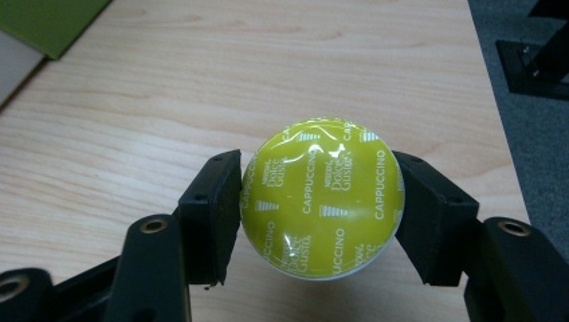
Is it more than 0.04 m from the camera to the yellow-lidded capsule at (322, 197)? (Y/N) Y
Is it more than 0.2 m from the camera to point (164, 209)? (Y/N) N
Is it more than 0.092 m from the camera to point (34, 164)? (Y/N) Y
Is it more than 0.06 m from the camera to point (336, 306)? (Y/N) Y
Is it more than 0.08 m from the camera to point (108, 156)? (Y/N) Y
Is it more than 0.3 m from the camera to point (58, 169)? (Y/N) N
